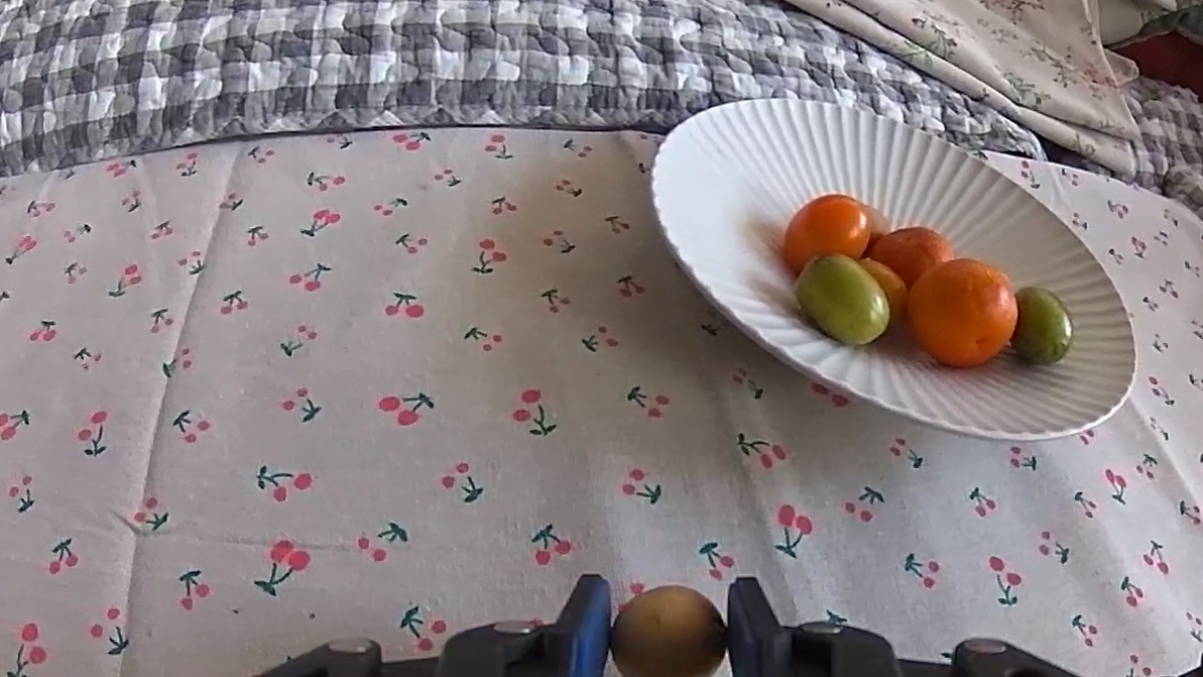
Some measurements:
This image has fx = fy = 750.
the green fruit at (839, 296) est. width (cm):
3.6
the green fruit at (839, 296) depth (cm):
25.5
distant one of the floral cloth at (201, 415), the white ribbed bowl at (732, 174):
white ribbed bowl
the smooth orange fruit at (962, 305) depth from viewpoint (cm):
25.9
direct distance the white ribbed bowl at (732, 174)–the floral cloth at (201, 415) (cm):
22.8
